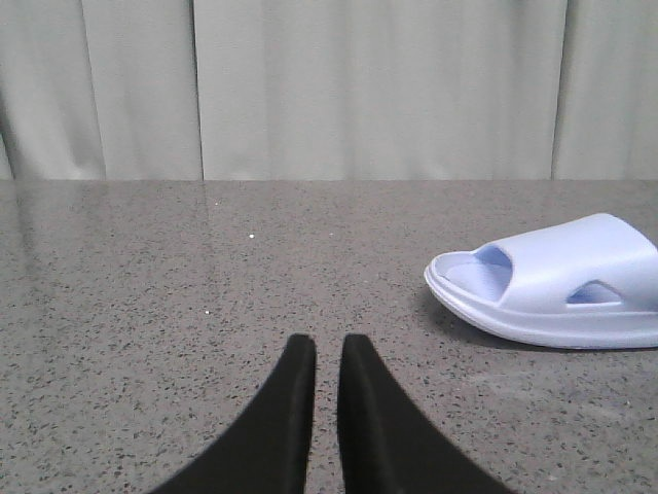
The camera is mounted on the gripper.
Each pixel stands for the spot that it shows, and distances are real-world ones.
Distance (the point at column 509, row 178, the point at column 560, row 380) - 0.42 m.
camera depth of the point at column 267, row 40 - 0.58 m.
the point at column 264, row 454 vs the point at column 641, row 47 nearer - The point at column 264, row 454.
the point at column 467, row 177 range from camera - 0.65 m.
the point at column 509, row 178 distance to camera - 0.65 m.
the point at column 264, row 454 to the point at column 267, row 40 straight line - 0.57 m.
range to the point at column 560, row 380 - 0.27 m.
